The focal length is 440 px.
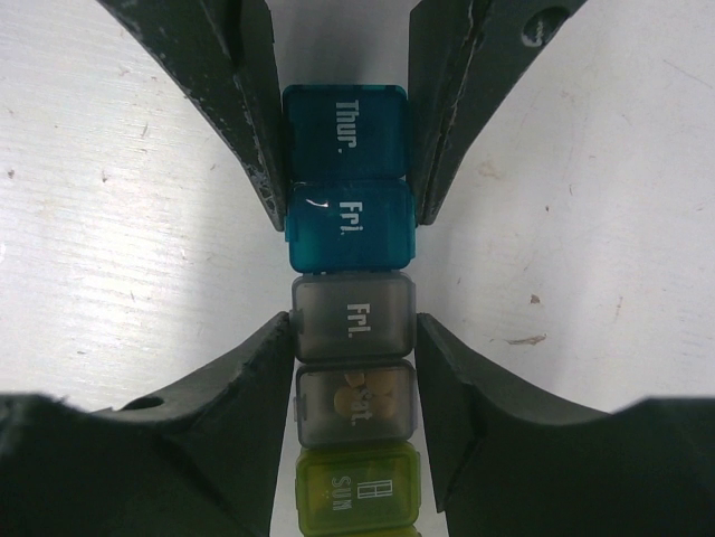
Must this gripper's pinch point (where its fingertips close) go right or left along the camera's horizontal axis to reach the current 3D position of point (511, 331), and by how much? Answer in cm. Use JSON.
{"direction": "right", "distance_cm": 6.0}

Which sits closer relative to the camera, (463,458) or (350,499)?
(463,458)

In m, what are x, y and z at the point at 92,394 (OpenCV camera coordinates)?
(-0.094, 0.043, 0.151)

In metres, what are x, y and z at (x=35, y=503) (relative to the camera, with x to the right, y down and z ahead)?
(-0.026, 0.019, 0.035)

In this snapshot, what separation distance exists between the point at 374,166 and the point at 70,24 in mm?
111

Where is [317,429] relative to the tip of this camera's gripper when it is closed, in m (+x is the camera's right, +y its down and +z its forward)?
(-0.012, 0.032, -0.011)

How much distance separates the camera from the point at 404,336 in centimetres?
14.0

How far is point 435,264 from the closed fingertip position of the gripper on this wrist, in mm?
38

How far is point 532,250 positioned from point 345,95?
0.299 ft

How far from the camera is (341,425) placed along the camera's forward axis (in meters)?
0.14

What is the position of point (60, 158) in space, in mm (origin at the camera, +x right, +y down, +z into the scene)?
(-100, -38, 144)

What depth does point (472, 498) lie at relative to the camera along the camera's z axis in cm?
7.8

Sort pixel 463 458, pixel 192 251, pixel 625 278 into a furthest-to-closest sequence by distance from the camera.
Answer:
pixel 625 278 > pixel 192 251 > pixel 463 458

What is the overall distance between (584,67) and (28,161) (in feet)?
0.66

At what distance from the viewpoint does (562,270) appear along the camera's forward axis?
0.555 ft

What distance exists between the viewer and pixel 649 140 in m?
0.17

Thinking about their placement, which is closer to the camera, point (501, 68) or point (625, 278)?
point (501, 68)

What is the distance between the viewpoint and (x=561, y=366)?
17.2 centimetres

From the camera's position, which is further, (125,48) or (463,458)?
(125,48)

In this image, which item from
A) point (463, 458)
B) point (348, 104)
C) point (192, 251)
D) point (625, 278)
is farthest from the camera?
point (625, 278)

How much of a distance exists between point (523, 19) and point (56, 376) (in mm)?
173

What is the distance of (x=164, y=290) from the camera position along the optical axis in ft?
0.50

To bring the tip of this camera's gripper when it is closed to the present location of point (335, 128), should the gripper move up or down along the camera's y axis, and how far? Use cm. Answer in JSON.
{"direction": "up", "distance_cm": 6.1}

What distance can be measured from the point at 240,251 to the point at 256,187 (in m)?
0.04

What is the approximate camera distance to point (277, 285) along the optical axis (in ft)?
0.51

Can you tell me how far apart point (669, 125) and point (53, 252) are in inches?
9.18

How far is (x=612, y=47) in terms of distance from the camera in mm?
164
